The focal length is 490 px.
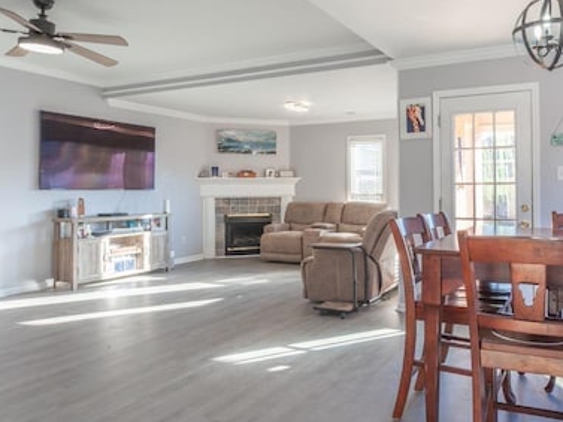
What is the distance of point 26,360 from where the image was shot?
11.3ft

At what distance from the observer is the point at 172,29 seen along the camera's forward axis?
14.9 feet

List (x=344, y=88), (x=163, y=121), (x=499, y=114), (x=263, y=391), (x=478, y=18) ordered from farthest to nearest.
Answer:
(x=163, y=121), (x=344, y=88), (x=499, y=114), (x=478, y=18), (x=263, y=391)

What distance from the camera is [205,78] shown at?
594 centimetres

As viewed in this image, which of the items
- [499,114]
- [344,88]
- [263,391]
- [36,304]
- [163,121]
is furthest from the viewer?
[163,121]

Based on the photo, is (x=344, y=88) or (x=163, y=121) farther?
(x=163, y=121)

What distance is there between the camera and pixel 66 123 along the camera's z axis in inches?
250

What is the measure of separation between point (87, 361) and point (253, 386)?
4.04ft

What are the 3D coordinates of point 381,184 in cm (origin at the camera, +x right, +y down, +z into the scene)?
(177, -47, 837)

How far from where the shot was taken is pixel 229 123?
8817 millimetres

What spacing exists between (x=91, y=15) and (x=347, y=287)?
312cm

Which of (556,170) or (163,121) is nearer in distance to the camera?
(556,170)

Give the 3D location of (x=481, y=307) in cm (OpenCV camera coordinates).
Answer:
(91, 44, 208)

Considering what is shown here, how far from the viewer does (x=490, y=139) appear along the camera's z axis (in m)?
4.07

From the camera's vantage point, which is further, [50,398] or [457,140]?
[457,140]

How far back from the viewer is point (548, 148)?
12.5ft

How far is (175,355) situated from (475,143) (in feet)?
9.84

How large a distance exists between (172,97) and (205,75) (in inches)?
50.8

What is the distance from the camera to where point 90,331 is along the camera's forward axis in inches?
161

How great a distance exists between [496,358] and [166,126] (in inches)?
280

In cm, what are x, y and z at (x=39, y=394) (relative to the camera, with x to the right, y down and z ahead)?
(-129, 100, 281)

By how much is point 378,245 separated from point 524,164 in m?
1.48

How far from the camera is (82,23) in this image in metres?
4.55
